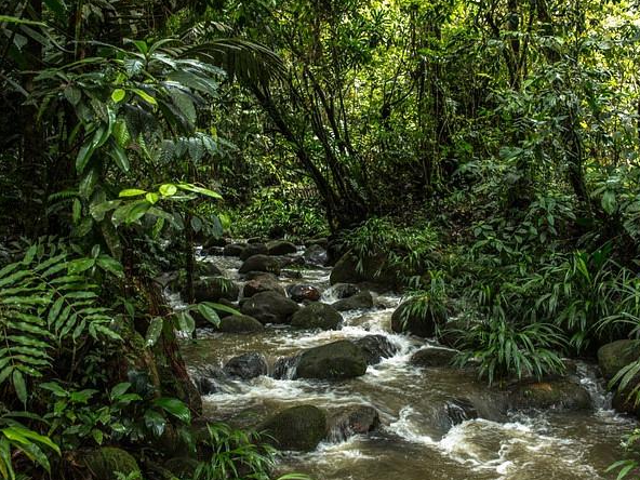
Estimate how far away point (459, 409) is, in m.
4.504
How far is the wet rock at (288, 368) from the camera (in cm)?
545.7
